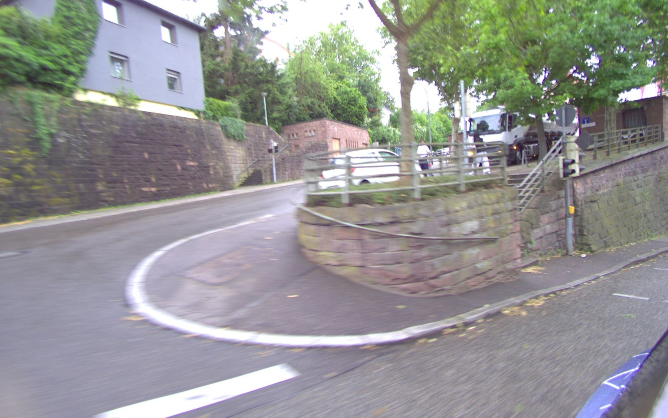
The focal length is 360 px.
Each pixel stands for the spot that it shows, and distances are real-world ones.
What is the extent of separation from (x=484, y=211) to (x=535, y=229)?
399 centimetres

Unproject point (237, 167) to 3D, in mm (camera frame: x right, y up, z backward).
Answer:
(-7682, 3196, -28230)

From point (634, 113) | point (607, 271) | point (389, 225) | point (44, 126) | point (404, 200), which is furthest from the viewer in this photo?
point (634, 113)

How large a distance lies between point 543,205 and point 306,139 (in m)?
29.9

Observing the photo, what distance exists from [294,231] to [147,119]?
16.6 m

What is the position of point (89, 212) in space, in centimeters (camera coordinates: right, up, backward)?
(-1061, -15, -1534)

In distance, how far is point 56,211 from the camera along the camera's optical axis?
14.8 m

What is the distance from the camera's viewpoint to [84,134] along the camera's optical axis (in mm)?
16593

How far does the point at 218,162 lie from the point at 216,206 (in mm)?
11647

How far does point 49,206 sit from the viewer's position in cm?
1464

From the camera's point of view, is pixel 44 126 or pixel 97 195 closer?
pixel 44 126

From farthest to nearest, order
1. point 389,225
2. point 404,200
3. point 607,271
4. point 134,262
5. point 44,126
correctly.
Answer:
1. point 44,126
2. point 607,271
3. point 134,262
4. point 404,200
5. point 389,225

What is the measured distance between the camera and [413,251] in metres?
5.65

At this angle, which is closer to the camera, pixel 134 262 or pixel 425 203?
pixel 425 203

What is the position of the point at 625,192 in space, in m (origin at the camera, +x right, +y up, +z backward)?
(11.06, 0.62, -13.83)

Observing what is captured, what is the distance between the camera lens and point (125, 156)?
59.7ft

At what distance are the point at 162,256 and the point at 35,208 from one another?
1176 centimetres

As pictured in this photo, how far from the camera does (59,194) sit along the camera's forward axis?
1506cm

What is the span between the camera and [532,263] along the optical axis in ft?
28.4

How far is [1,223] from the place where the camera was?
13.0 meters

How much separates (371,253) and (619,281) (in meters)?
5.52

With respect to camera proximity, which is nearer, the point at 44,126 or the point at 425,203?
the point at 425,203

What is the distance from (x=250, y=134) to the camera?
1181 inches
